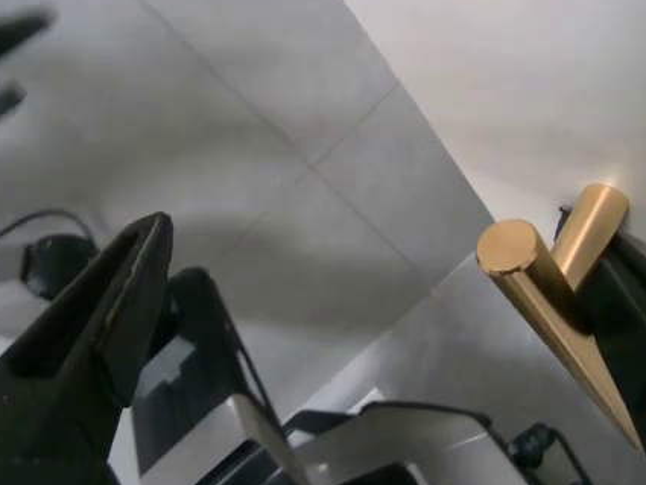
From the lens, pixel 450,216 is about 33.1 inches away.
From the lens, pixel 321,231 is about 31.0 inches away.
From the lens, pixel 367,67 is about 25.1 inches away.
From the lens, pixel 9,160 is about 23.7 inches away.
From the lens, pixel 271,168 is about 27.3 inches away.
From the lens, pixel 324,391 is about 40.3 inches away.
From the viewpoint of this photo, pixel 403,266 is 34.7 inches away.
